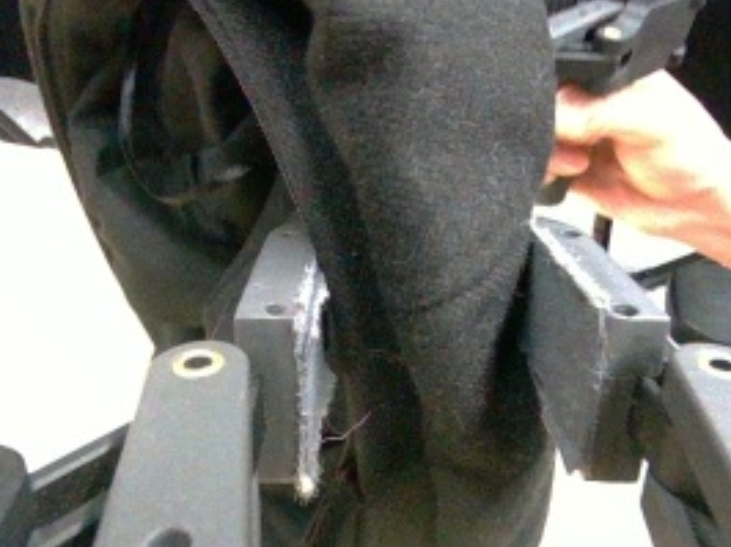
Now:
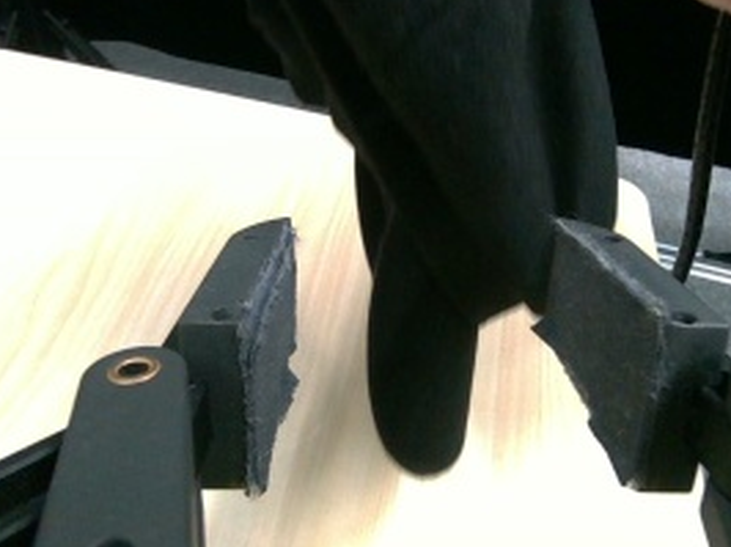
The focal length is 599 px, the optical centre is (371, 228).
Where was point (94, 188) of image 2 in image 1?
out of view
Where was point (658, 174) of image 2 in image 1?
hidden
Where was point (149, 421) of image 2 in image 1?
on the gripper
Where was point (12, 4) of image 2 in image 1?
out of view
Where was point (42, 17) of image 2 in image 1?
out of view
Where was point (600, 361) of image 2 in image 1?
on the gripper
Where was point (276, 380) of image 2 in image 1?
on the gripper
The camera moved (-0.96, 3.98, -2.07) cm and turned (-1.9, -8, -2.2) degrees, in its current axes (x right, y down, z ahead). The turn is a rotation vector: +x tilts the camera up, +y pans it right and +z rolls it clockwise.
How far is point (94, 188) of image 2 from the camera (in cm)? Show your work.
Match in image 1: out of view, so can't triangulate
Estimated depth ~ 41.2 cm
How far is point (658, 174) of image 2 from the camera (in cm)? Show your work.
Match in image 1: hidden, so can't triangulate
Estimated depth ~ 172.1 cm
